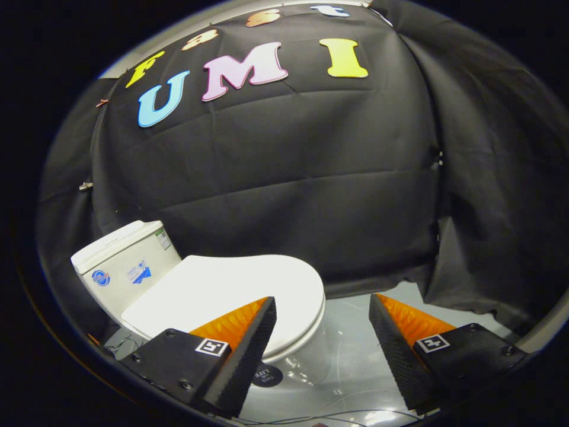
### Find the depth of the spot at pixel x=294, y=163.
Maybe 678 mm.

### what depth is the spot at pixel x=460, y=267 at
It's 546 mm away.

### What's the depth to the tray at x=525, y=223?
I can't see the tray here.

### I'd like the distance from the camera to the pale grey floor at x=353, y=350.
The depth is 405 mm.

